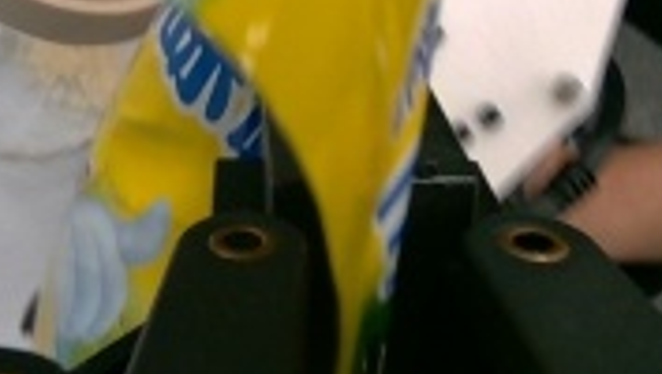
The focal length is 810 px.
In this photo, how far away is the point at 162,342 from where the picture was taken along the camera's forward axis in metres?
0.063

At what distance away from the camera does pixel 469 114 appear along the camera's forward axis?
6.57 inches

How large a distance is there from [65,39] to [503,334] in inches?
7.20

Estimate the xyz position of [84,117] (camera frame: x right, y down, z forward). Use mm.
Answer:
(-94, -26, 302)

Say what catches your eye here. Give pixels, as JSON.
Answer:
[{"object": "foil", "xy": [304, 31]}, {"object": "jar", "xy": [16, 31]}]

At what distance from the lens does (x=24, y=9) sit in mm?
211

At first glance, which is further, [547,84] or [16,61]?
[16,61]

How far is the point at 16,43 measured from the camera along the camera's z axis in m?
0.272

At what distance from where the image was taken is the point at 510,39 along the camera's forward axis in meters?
0.169

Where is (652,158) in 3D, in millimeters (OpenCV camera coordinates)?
(121, -11, 319)

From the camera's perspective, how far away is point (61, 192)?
287mm

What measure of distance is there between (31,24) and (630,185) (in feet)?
0.717

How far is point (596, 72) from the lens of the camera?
16.8 cm

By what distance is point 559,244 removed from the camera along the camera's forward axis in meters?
0.077

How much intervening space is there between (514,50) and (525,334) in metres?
0.113
